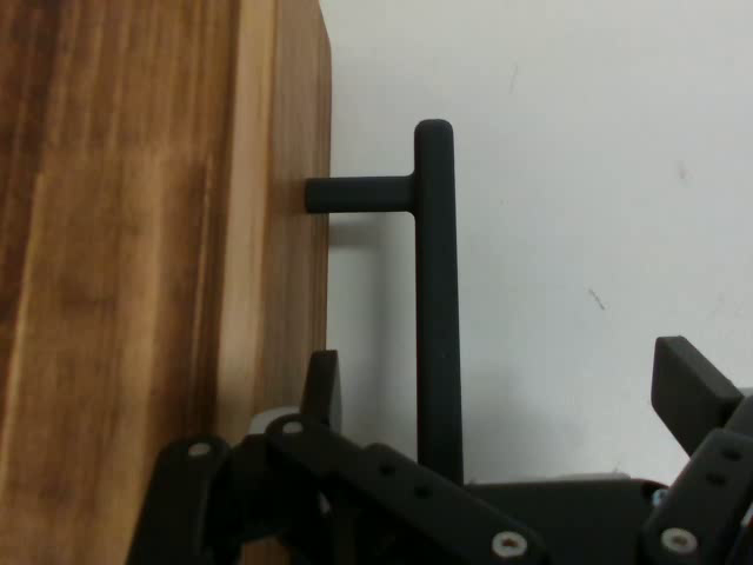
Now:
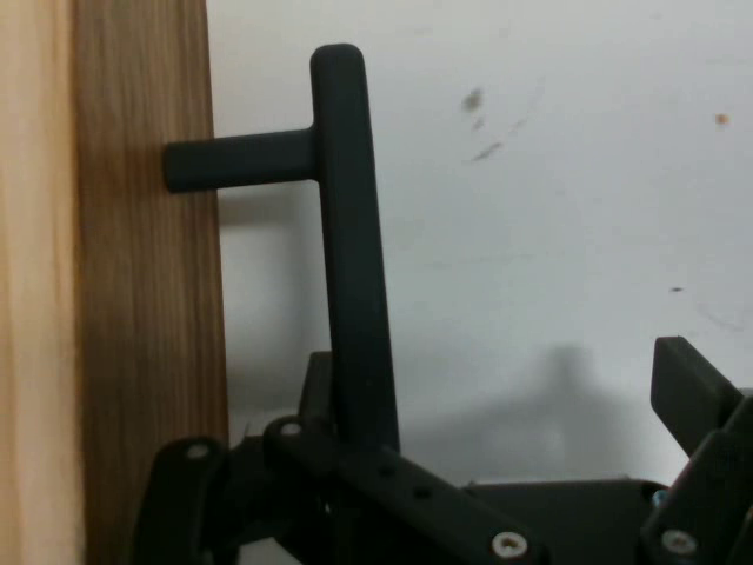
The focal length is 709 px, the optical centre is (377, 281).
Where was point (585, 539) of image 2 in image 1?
on the gripper
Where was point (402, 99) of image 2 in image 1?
out of view
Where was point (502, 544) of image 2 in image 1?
on the gripper
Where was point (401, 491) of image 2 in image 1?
on the gripper
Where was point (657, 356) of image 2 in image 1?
on the gripper
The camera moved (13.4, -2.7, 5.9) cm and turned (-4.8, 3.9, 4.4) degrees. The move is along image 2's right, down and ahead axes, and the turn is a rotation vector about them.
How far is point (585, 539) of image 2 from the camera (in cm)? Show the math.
In image 1: it moves with the camera, so can't triangulate
Estimated depth ~ 10.3 cm
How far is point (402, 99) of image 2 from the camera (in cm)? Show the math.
In image 1: out of view, so can't triangulate
Estimated depth ~ 23.2 cm
